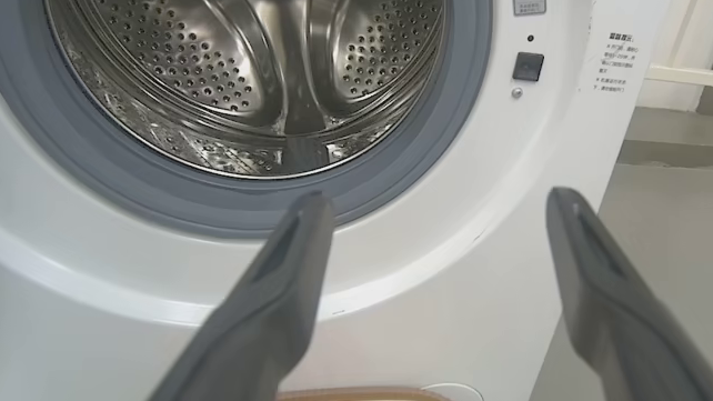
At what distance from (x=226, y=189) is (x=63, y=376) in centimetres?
22.0

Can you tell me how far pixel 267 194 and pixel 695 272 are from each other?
37.31 inches

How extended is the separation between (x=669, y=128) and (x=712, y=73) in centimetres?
18.5

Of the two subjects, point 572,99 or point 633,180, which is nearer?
point 572,99

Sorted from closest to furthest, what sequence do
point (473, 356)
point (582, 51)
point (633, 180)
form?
point (582, 51) → point (473, 356) → point (633, 180)

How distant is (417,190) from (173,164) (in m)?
0.192

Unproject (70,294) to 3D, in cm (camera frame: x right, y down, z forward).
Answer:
(-21.8, 7.1, 45.3)

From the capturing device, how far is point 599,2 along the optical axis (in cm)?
34.3

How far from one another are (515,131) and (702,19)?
124.3cm

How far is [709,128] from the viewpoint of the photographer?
1387mm

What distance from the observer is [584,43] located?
0.361m

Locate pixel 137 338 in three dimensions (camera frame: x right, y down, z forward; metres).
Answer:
(-0.182, 0.115, 0.493)

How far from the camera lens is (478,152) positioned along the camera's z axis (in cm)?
42.6

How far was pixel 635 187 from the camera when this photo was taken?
4.158 feet

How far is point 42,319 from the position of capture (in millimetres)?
469

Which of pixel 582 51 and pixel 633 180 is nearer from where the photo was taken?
pixel 582 51

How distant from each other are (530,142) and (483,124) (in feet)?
0.140

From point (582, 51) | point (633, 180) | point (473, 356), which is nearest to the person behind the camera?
point (582, 51)

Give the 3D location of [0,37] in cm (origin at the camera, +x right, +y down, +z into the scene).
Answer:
(-22.4, -10.4, 36.1)

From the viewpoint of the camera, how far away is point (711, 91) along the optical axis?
1371mm

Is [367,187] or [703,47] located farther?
[703,47]

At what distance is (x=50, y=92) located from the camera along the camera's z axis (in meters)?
0.390

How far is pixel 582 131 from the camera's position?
398 mm
